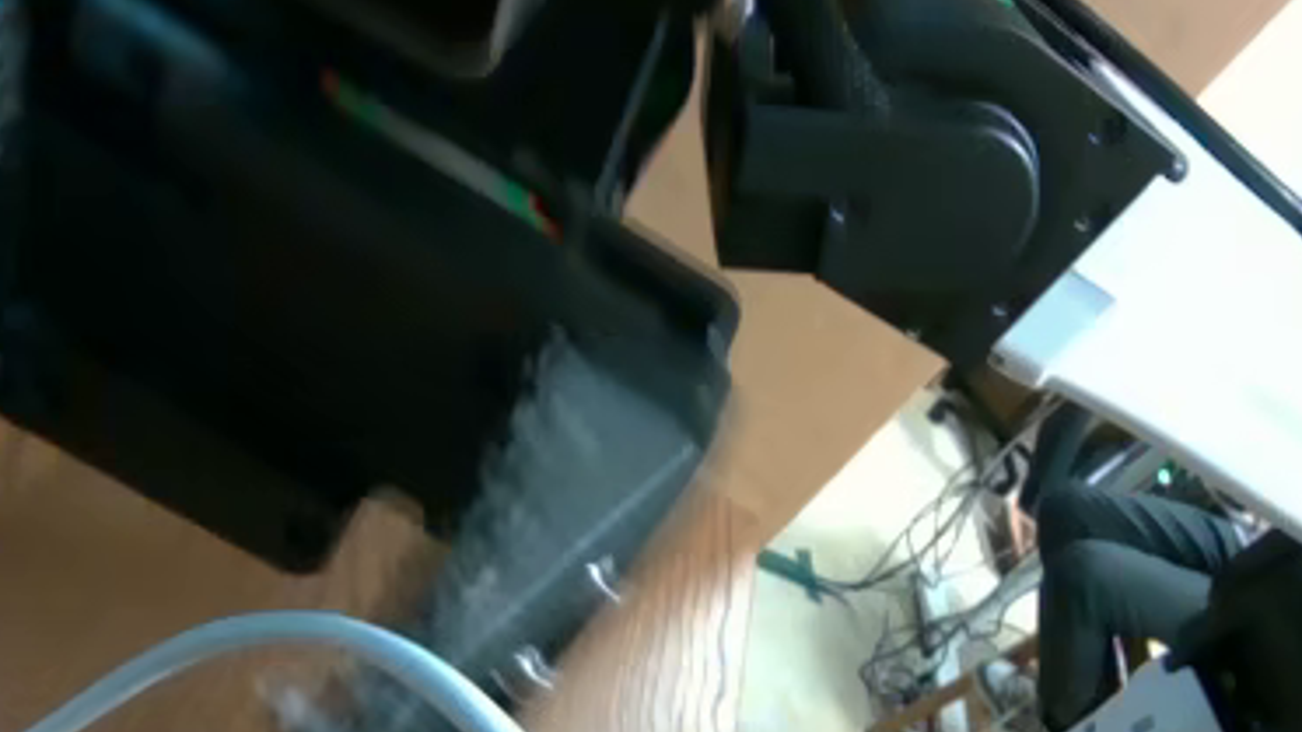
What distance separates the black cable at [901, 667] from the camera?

286.0 cm

